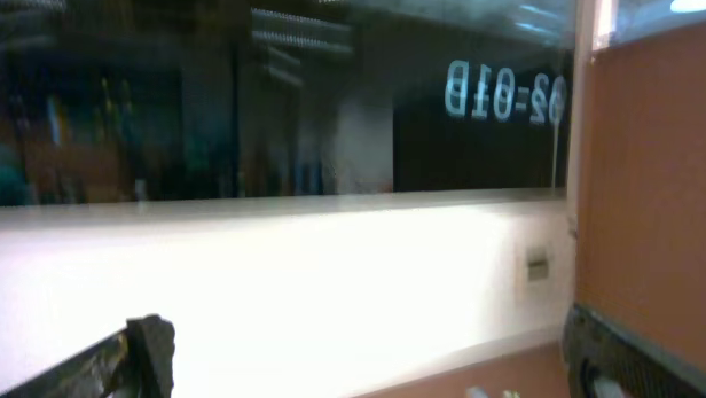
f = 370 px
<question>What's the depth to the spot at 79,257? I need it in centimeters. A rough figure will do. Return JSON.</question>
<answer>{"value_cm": 56}</answer>
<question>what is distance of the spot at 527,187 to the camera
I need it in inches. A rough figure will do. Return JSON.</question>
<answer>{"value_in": 39}</answer>
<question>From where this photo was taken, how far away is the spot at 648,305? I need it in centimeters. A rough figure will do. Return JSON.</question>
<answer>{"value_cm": 81}</answer>
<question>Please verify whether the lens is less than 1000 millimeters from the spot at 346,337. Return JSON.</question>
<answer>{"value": true}</answer>
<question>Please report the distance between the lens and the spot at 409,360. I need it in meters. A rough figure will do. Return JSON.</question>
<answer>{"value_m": 0.85}</answer>
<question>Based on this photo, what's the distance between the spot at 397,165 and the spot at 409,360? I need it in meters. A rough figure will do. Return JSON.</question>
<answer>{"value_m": 0.45}</answer>
